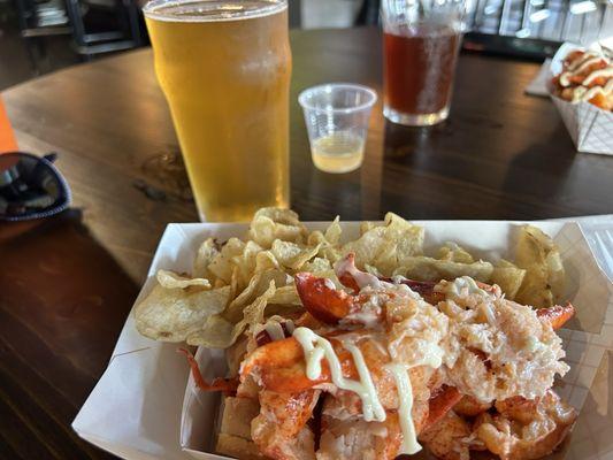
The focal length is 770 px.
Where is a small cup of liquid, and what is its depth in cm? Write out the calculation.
Pixel: (337, 124)
Endpoints: (336, 171), (338, 83)
Size in the image = sqrt((338 - 336)^2 + (171 - 83)^2) = 88 px
Real size ≈ 6.7 cm
Depth = focal length * real size / size in the image = 770 * 6.7 / 88 = 58.6 cm
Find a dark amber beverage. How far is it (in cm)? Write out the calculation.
Pixel: (420, 73)
Endpoints: (411, 123), (428, 25)
Size in the image = sqrt((428 - 411)^2 + (123 - 25)^2) = 99 px
Real size ≈ 7.9 cm
Depth = focal length * real size / size in the image = 770 * 7.9 / 99 = 61.4 cm
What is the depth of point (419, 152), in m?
0.61
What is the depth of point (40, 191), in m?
0.54
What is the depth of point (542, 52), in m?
0.76
